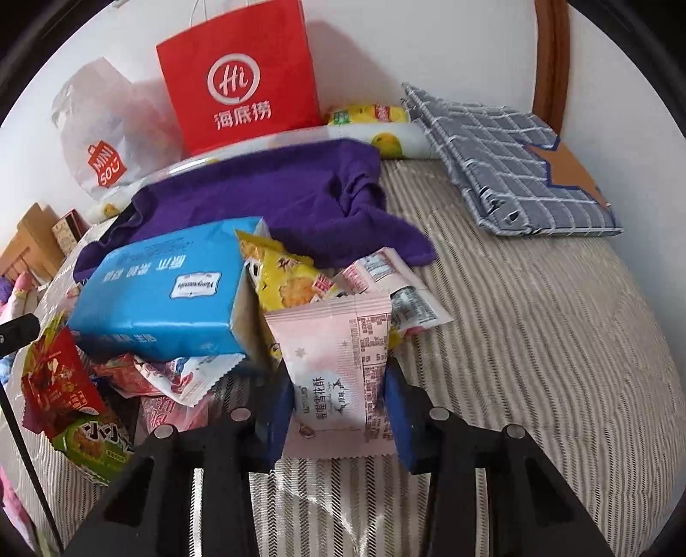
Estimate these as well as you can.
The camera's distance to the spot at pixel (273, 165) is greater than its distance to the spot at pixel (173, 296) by 20.1 cm.
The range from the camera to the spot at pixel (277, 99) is 29.2 cm.
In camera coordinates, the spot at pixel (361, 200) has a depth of 19.1 cm.
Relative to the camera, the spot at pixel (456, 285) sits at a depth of 17.8 cm.
